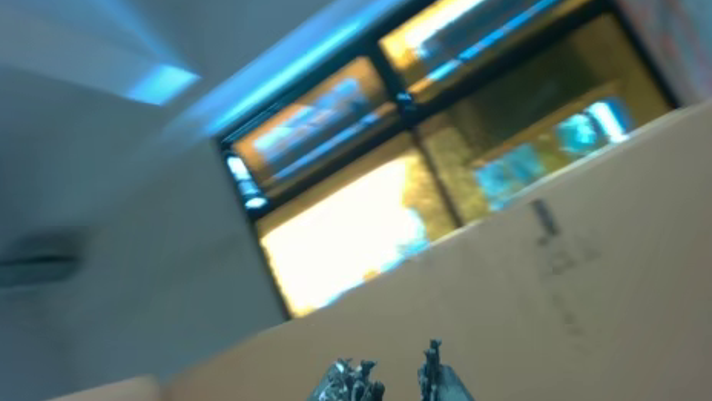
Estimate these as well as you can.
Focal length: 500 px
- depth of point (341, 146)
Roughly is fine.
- Estimated at 122 in.
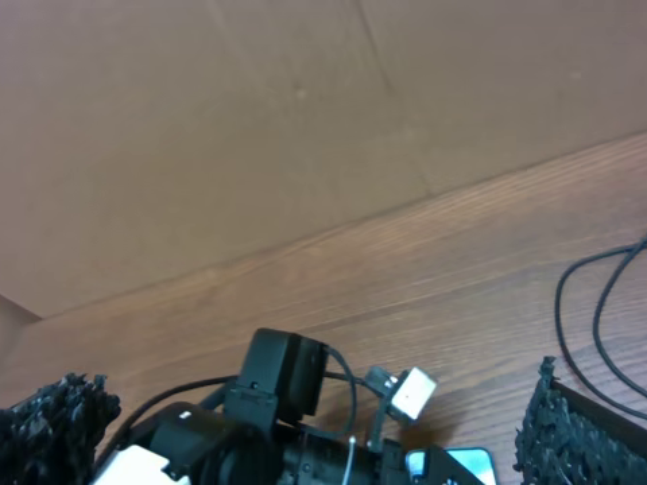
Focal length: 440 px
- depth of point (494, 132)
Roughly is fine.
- Estimated at 22 in.
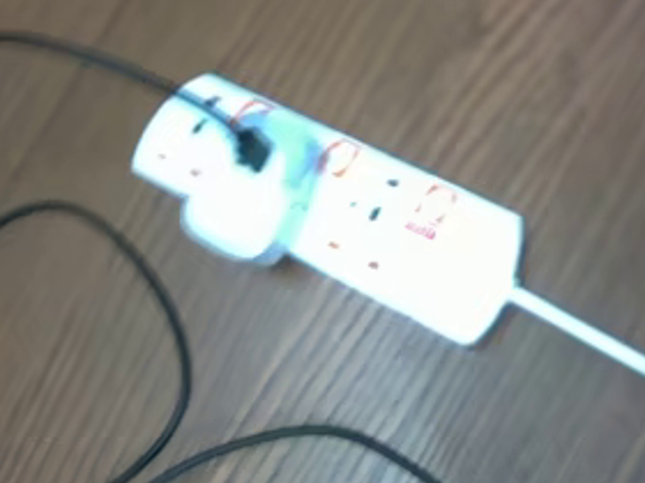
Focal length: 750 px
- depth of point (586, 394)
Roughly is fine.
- Estimated at 14 in.
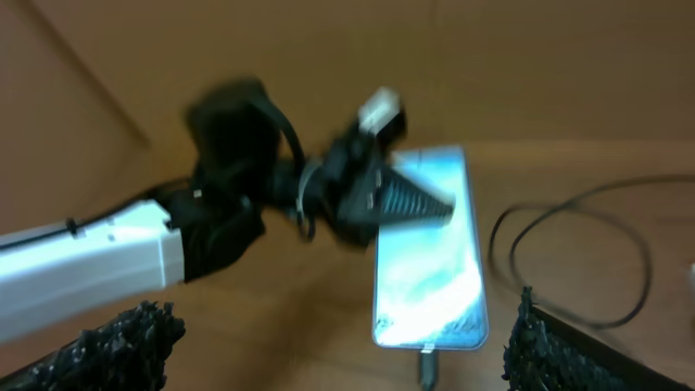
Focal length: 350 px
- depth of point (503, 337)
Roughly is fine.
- Estimated at 18 in.
